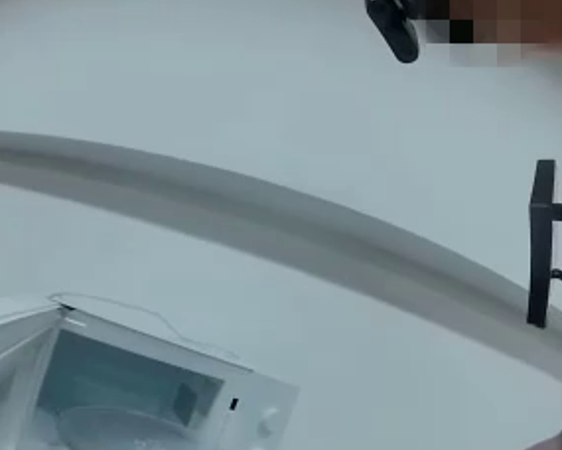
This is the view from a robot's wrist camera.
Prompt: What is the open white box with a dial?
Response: It looks like a microwave with its door open.

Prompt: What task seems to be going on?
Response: It isn't clear, but it may involve using the open microwave.

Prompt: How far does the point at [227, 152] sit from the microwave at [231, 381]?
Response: The distance is about 0.613 m.

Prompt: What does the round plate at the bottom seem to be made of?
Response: Clear glass

